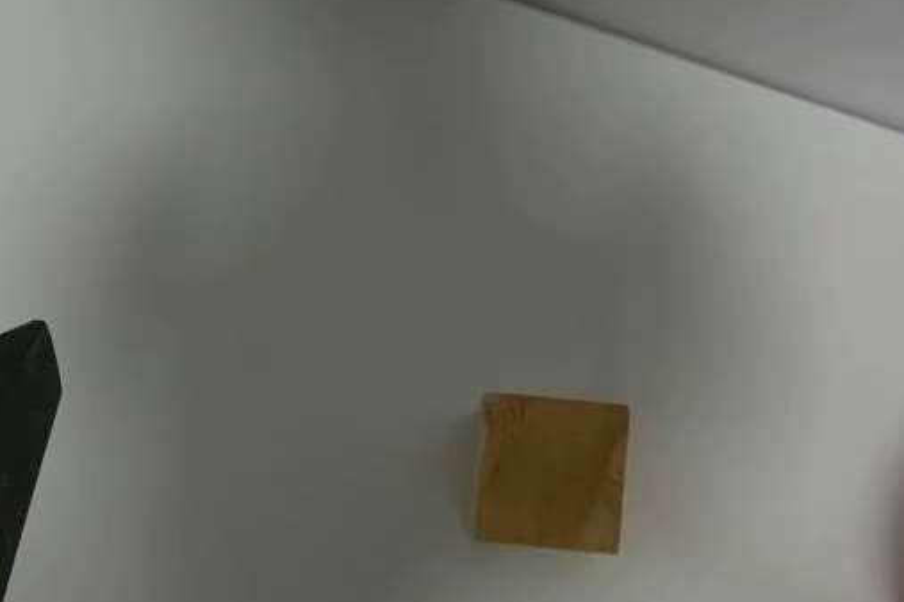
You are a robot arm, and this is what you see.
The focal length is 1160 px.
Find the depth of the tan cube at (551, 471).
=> That's 199 millimetres.
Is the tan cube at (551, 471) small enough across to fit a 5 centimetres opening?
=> Yes.
